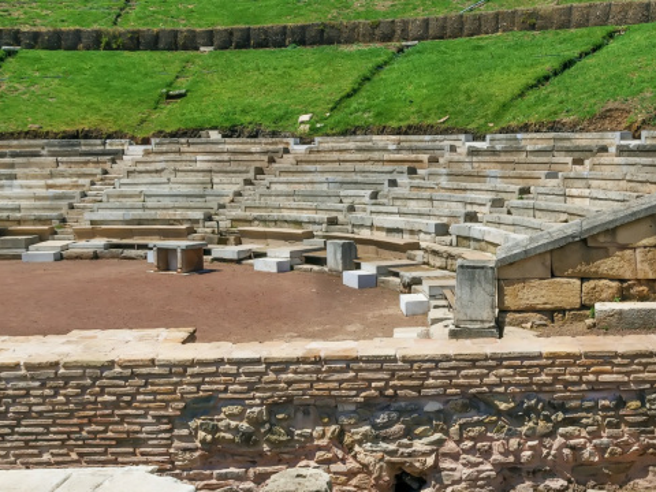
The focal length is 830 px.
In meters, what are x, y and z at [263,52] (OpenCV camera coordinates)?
(-2.58, -7.69, 33.09)

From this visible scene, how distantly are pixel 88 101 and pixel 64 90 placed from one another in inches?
50.0

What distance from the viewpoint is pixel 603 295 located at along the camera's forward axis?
9951 mm

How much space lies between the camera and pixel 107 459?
8.47m

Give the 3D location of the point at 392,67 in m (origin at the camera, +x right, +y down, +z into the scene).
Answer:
(2.27, -6.25, 28.98)

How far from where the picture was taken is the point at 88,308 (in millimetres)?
13397

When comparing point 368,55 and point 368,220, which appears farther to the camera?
point 368,55

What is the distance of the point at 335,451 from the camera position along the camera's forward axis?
8.46m

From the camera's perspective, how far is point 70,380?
27.8 feet

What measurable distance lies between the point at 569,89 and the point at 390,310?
12620 millimetres

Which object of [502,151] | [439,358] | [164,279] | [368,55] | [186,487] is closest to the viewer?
[186,487]

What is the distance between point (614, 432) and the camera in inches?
327

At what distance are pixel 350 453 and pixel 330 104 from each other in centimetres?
1916

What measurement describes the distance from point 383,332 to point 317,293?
10.0ft

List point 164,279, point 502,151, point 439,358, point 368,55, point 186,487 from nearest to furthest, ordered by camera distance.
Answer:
point 186,487
point 439,358
point 164,279
point 502,151
point 368,55

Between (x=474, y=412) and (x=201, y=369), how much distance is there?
9.17 feet

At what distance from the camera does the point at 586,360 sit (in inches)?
325

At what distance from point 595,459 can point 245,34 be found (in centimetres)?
2856

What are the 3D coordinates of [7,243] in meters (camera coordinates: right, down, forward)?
(-7.22, -0.05, 18.99)

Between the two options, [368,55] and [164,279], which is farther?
[368,55]

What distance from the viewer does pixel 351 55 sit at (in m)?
31.0

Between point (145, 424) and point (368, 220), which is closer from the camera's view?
point (145, 424)

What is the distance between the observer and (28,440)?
8544mm
